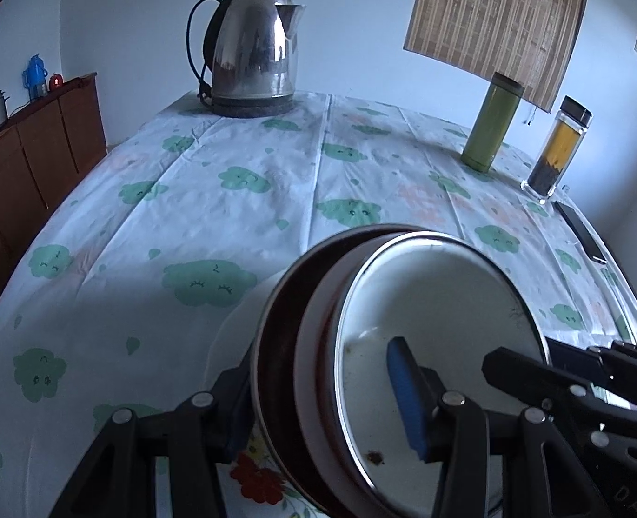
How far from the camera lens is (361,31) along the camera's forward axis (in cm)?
123.3

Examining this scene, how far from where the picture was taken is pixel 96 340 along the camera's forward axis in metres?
0.151

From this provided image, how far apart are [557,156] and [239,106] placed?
22.62 inches

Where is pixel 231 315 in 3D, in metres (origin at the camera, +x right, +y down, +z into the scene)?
(-0.045, 0.029, 0.139)

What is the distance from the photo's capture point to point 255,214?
26.3 cm

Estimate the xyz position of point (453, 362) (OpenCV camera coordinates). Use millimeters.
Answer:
(65, 50, 120)

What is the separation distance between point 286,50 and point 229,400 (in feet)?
1.711

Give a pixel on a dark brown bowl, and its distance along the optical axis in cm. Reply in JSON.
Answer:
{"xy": [279, 373], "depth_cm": 8.0}

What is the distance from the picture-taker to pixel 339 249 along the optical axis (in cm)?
10.3

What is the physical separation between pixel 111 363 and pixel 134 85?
2.167 m

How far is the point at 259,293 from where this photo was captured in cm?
15.1

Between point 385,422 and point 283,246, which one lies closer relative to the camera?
point 385,422

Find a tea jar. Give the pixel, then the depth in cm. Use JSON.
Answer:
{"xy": [554, 149], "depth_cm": 35.5}

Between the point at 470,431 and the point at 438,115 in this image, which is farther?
the point at 438,115

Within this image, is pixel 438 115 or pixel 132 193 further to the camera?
pixel 438 115

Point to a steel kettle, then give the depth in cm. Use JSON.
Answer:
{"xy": [254, 47], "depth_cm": 37.2}

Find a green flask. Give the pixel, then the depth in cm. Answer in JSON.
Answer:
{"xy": [493, 121], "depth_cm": 37.4}

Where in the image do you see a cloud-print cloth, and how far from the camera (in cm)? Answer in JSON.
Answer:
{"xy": [199, 196], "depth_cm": 27.2}

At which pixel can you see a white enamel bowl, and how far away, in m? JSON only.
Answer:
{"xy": [441, 308], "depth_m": 0.120}

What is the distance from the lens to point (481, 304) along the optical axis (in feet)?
0.373

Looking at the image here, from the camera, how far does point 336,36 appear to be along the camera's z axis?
4.136 feet

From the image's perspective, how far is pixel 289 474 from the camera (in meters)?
0.065

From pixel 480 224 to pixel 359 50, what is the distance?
5.068 ft
